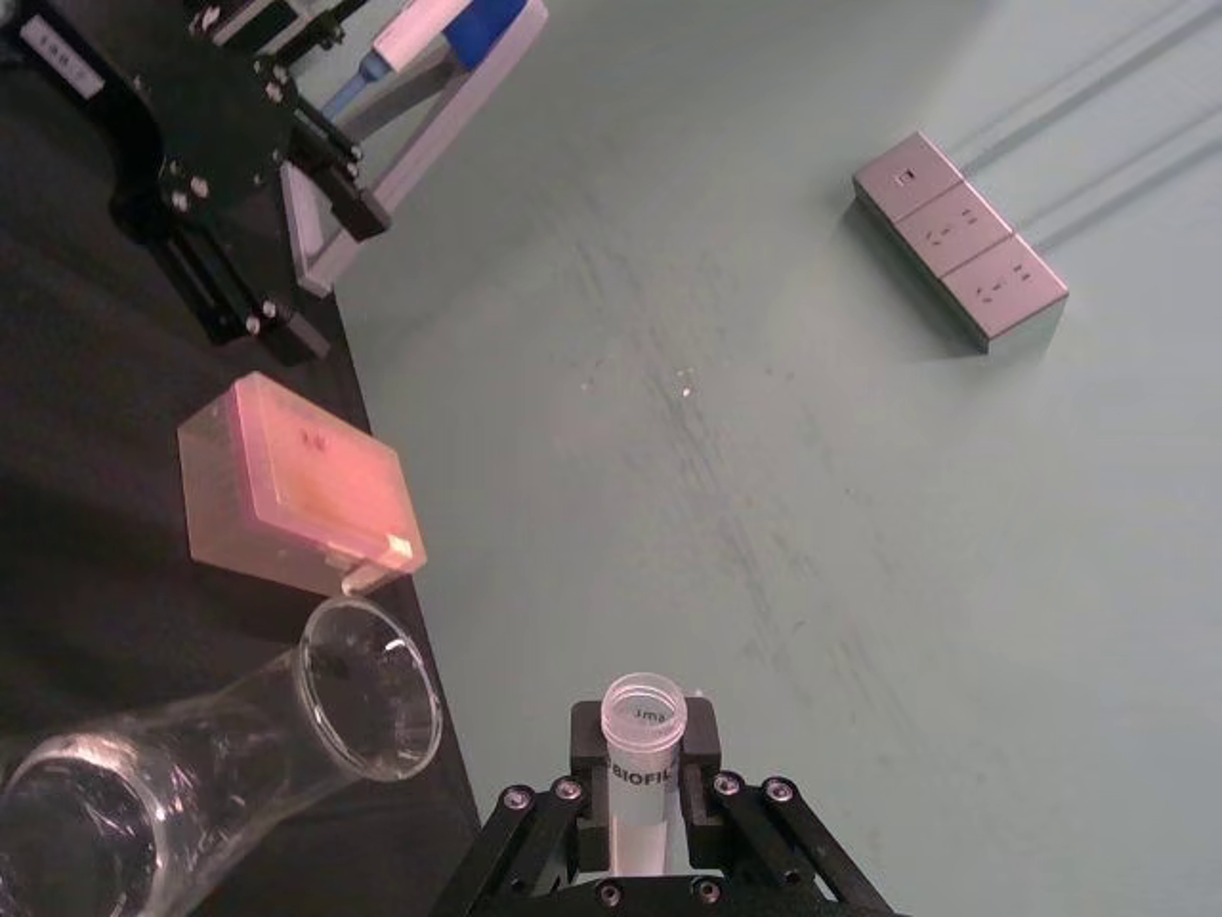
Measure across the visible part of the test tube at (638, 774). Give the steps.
Real size ≈ 1.3 cm
Opposite edges: (610, 774), (676, 774)
Apparent size = 676 − 610 = 66 px
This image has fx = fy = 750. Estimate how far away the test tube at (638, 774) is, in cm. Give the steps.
Depth = focal length × real size ÷ apparent size = 750 × 1.3 ÷ 66 = 14.8 cm
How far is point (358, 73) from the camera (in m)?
0.51
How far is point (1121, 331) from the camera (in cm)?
71.3
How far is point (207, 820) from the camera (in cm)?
17.4
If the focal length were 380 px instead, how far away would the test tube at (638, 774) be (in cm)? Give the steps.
Depth = focal length × real size ÷ apparent size = 380 × 1.3 ÷ 66 = 7.5 cm
